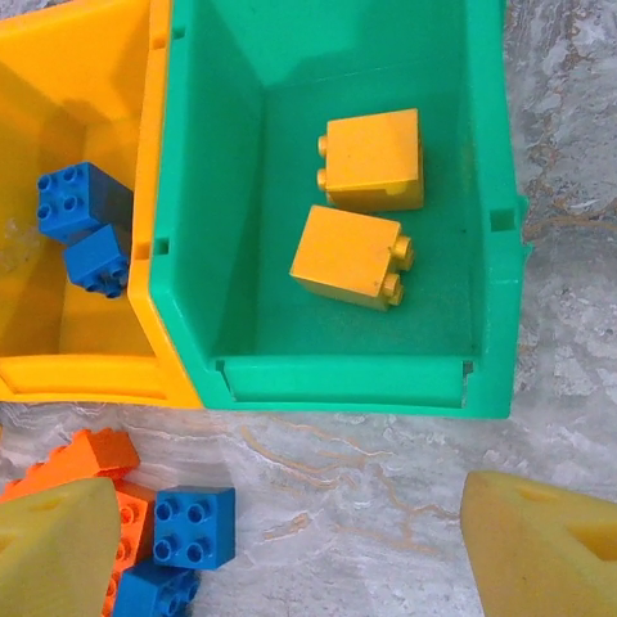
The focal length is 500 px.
Question: The green bin at (x=261, y=71): offset from the fingertips, in the hand frame in meters? Count right and up and forward as positive.
Answer: -0.012, 0.073, 0.212

Question: Quick one: is the yellow bin at (x=61, y=84) leftward of the tool tip?
Answer: yep

Question: Must the jaws be moved left so they line up with the orange brick at (x=104, y=453)?
Answer: yep

Question: Lateral offset, tool tip to the blue brick at (x=193, y=514) in meters? Count right as positive.
Answer: -0.041

